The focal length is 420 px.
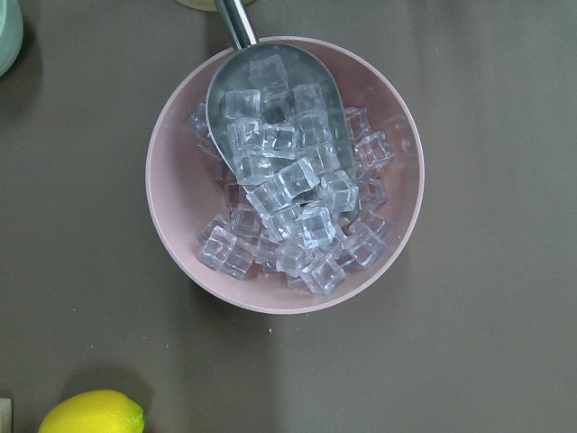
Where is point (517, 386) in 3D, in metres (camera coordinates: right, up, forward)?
(0.204, -0.153, 0.372)

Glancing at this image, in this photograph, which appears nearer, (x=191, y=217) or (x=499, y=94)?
(x=191, y=217)

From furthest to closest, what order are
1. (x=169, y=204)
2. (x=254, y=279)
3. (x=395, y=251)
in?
1. (x=254, y=279)
2. (x=169, y=204)
3. (x=395, y=251)

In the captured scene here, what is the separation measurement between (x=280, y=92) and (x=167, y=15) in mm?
185

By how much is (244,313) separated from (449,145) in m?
0.247

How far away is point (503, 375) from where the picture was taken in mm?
373

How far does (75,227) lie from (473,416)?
1.349ft

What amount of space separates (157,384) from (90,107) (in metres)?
0.276

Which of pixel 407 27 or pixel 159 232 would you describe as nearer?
pixel 159 232

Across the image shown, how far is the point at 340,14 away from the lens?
0.401 metres

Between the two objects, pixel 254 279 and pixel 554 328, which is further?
pixel 554 328

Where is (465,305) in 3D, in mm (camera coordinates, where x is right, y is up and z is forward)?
(160, -82, 379)

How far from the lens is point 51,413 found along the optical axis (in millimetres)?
350

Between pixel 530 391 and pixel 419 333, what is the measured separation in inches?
4.31

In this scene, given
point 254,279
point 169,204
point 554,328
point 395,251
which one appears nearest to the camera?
point 395,251

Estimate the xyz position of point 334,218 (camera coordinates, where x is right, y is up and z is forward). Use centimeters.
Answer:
(3.3, -0.3, 30.8)

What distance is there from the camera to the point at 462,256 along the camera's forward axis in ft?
1.250

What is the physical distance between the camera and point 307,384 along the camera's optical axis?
1.259 feet

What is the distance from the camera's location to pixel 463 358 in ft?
1.234

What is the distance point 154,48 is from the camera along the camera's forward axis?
0.411 m

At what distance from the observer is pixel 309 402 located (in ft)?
1.255

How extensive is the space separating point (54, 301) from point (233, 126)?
25.6 cm

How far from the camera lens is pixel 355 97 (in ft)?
1.104
